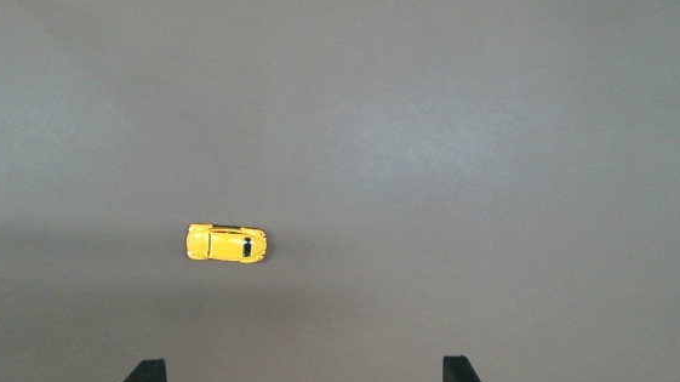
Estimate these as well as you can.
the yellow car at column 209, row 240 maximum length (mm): 102
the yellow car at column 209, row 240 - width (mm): 44
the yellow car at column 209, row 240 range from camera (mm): 603
